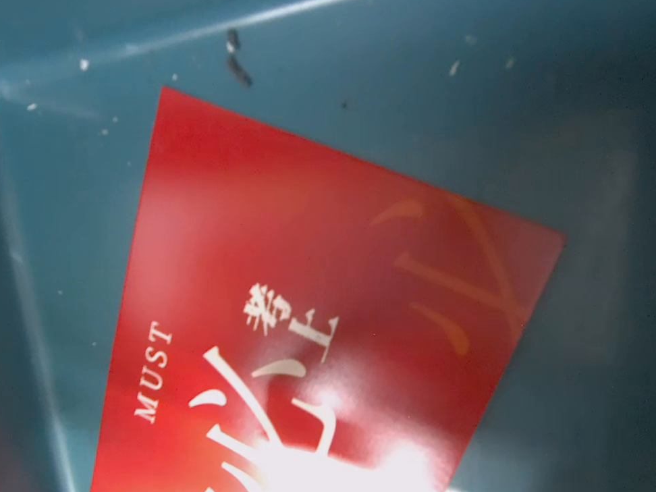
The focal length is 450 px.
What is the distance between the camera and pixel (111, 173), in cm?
12.8 cm

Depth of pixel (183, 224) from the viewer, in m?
0.124 m

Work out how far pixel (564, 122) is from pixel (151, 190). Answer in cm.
10.0 cm

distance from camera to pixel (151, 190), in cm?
12.5 cm

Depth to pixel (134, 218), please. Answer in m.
0.128 m

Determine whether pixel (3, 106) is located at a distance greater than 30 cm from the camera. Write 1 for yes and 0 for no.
0

